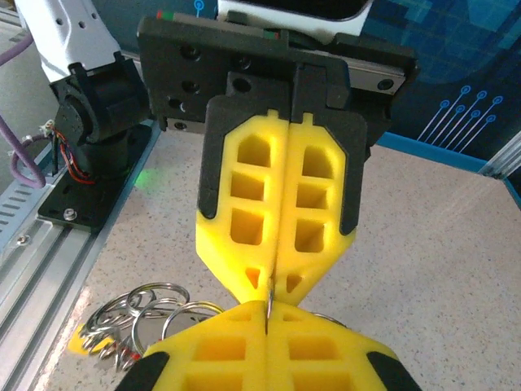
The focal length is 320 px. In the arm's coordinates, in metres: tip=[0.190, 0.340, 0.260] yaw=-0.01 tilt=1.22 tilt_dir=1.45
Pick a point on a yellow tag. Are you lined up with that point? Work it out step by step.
Yellow tag: pixel (76, 341)
Where the gripper would land if lowered straight down: (266, 317)
Offset right in the image ≈ -0.107 m
Offset up in the image ≈ 0.063 m (measured parallel to the ground, though from here the point appears below the landing spot)
Image right, in the arm's axes = (cos(yaw), sin(yaw)) = (cos(-0.01), sin(-0.01)) = (1.000, -0.010)
Image up, in the arm's axes = (-sin(yaw), cos(yaw)) = (0.010, 1.000)
Move = offset right × image right + offset up × image up = -0.107 × (1.000, -0.010) + 0.063 × (0.010, 1.000) = (-0.106, 0.064) m
Goal = tip + move = (0.190, 0.340) + (-0.106, 0.064) = (0.084, 0.404) m
Length of the move = √((-0.106)² + 0.064²) = 0.124 m
Lined up (within 0.02 m)? 0.124 ≥ 0.02, so no
